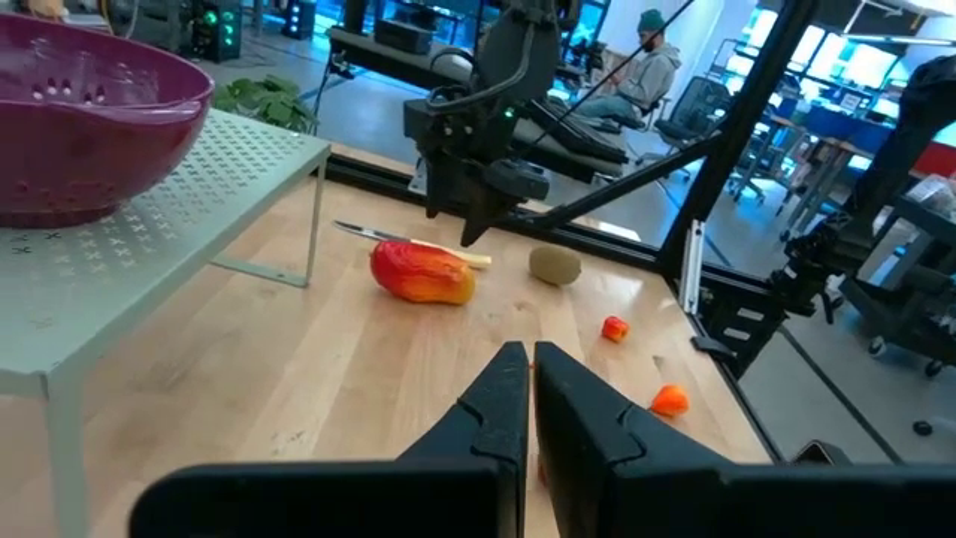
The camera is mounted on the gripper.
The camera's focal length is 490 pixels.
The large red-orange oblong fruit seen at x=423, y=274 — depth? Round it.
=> around 20 in
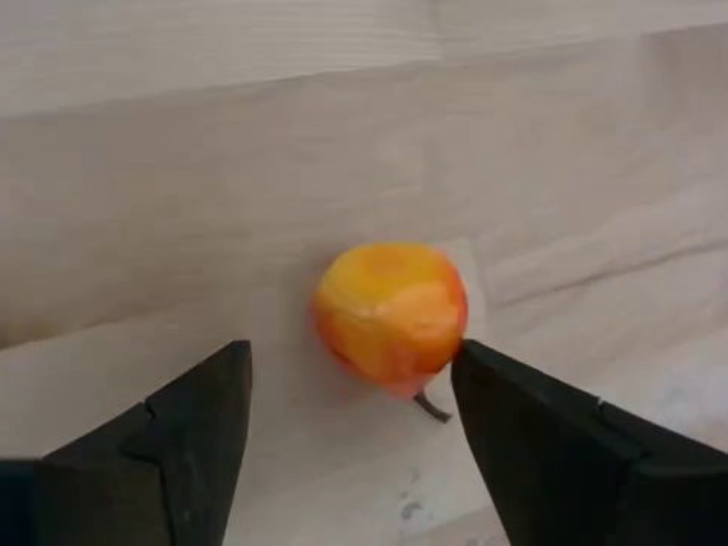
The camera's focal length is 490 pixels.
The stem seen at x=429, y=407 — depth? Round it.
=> around 5 in
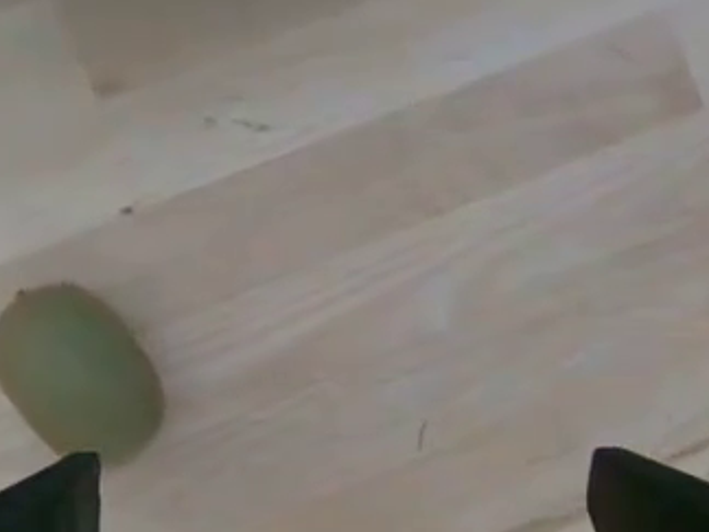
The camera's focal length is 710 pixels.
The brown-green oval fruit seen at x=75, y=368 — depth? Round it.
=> around 10 in
